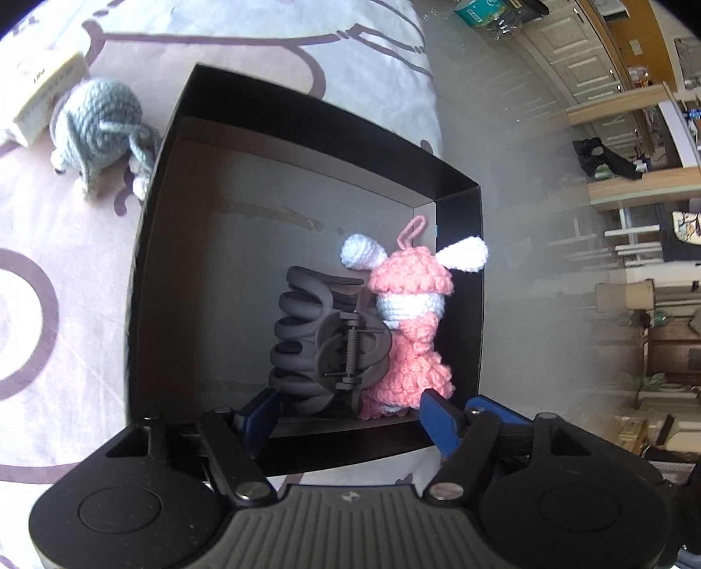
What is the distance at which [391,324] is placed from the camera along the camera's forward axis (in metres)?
0.20

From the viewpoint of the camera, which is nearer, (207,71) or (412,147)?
(207,71)

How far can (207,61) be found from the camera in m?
0.16

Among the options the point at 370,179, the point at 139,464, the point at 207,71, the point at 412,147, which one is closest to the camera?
the point at 139,464

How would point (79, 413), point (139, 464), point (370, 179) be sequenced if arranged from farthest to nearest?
point (370, 179) > point (79, 413) > point (139, 464)

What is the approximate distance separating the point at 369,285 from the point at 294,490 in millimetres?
158

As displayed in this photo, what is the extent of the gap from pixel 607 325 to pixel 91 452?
1837 mm

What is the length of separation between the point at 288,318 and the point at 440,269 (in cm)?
9.7

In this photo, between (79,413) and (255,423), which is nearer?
(255,423)

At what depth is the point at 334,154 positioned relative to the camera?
18.4 cm

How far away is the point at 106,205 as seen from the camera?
5.30 inches

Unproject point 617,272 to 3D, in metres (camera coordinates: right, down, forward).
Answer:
(1.726, -0.302, 1.565)

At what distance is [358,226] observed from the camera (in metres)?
0.22

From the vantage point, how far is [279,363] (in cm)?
17.0

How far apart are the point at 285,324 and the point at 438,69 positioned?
29.90 inches

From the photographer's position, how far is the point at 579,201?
44.07 inches

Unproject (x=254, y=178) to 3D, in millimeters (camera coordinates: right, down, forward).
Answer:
(-58, -86, 181)

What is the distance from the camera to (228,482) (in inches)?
2.43

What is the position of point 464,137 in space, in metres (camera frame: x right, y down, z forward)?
(0.253, -0.398, 0.605)

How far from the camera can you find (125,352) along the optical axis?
0.09 m

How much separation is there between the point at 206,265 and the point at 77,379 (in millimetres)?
98

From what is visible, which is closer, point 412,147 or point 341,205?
point 412,147

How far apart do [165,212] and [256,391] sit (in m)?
0.11
